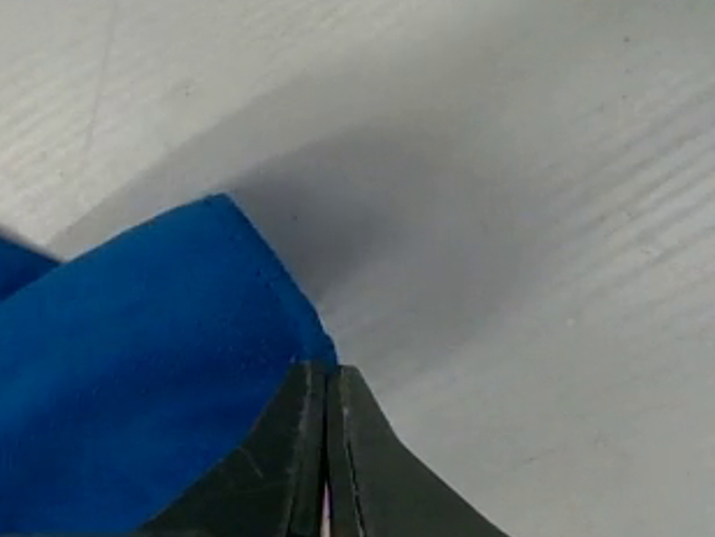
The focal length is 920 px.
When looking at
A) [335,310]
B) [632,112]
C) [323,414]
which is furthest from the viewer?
[335,310]

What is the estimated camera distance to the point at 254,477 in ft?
0.31

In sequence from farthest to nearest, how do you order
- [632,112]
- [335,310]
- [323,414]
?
1. [335,310]
2. [632,112]
3. [323,414]

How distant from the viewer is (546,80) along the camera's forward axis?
20.6 centimetres

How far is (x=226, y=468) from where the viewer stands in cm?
9.8

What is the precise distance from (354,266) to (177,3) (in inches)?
2.93

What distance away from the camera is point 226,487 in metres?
0.09

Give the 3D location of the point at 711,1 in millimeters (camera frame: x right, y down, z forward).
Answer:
(76, -57, 198)

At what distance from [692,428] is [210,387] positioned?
121 millimetres

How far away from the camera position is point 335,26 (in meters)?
0.21

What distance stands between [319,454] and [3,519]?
0.18 m

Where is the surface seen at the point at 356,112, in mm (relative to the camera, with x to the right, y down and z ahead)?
(0, -36, 214)

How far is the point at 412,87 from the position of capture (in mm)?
210

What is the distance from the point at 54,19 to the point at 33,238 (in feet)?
0.18

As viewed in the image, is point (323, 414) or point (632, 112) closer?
point (323, 414)

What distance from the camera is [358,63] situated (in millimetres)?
210

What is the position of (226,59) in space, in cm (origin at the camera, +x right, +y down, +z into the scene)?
(-3.1, -4.9, 21.3)

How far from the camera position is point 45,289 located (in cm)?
22.9

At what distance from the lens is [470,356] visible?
22.8 cm

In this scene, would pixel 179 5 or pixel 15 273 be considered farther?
pixel 15 273

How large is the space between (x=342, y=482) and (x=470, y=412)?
0.14 metres

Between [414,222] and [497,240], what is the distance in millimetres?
20
